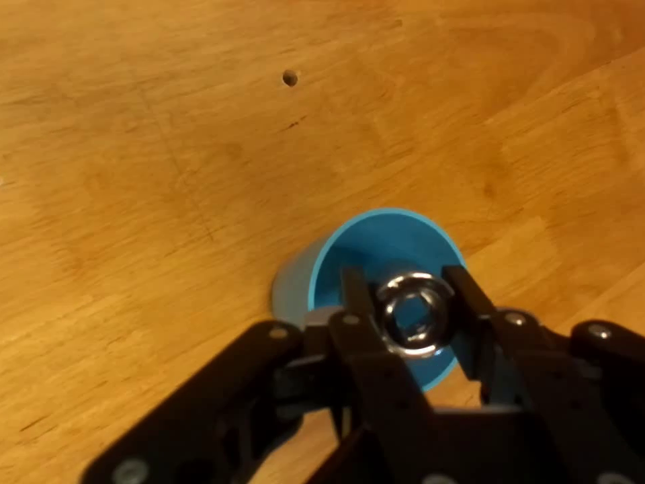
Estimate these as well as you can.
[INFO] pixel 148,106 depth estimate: 249 millimeters
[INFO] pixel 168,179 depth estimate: 250 millimeters
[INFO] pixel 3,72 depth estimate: 226 millimeters
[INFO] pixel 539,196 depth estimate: 345 millimeters
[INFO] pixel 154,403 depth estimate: 239 millimeters
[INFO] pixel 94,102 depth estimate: 239 millimeters
